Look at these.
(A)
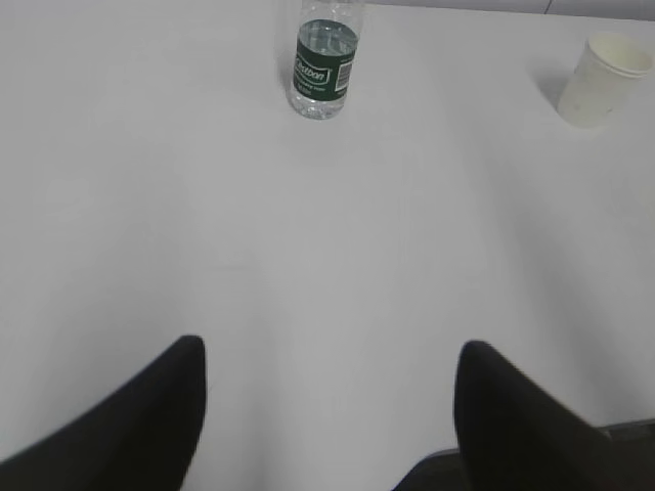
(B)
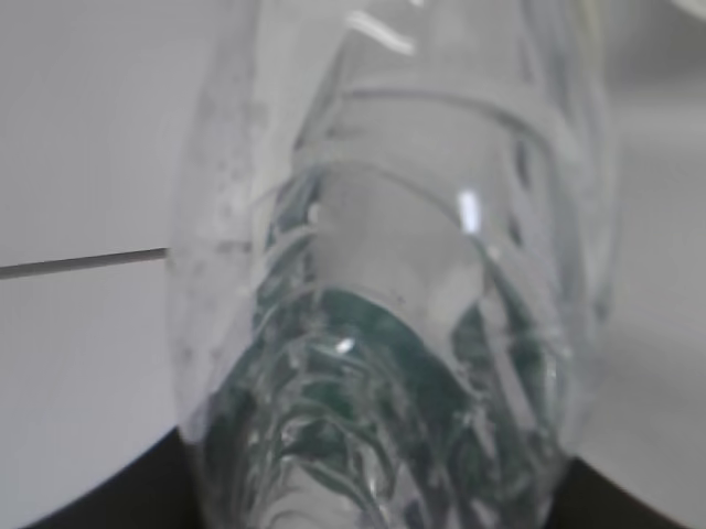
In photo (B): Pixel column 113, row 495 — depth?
Roughly 0.071 meters
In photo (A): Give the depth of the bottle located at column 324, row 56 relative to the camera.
Roughly 0.459 meters
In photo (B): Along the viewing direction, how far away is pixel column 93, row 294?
Roughly 0.364 meters
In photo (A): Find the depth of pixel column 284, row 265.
Roughly 0.403 meters
